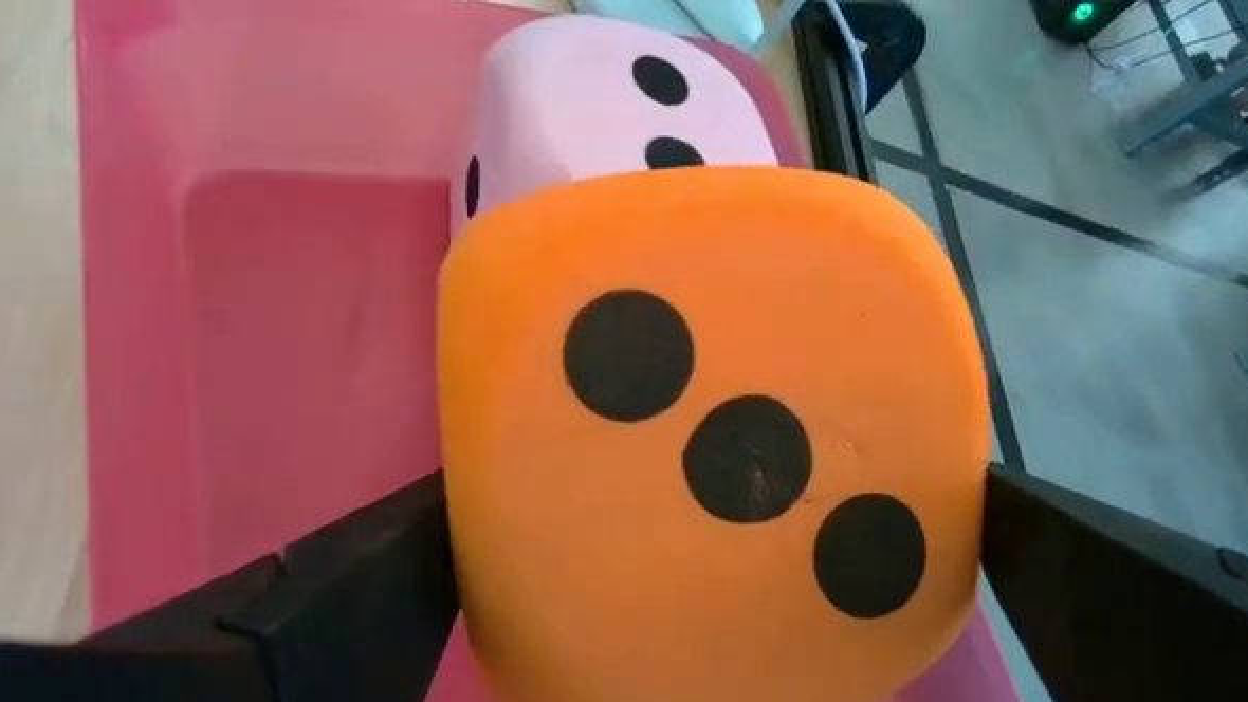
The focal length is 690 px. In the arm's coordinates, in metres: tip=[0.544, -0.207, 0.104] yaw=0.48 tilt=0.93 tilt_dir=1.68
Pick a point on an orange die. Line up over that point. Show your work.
Orange die: at (713, 445)
Where the gripper would land: (733, 495)
Offset right in the image ≈ -0.016 m
Offset up in the image ≈ -0.003 m
Image right, in the arm's axes = (cos(yaw), sin(yaw)) = (cos(0.48), sin(0.48)) = (0.887, 0.462)
Image up, in the arm's axes = (-sin(yaw), cos(yaw)) = (-0.462, 0.887)
Move = offset right × image right + offset up × image up = -0.016 × (0.887, 0.462) + (-0.003) × (-0.462, 0.887) = (-0.013, -0.010) m
Goal = tip + move = (0.544, -0.207) + (-0.013, -0.010) = (0.531, -0.217) m
Length of the move = √((-0.013)² + (-0.010)²) = 0.016 m
Lined up to begin with (within 0.02 m)? 0.016 < 0.02, so yes
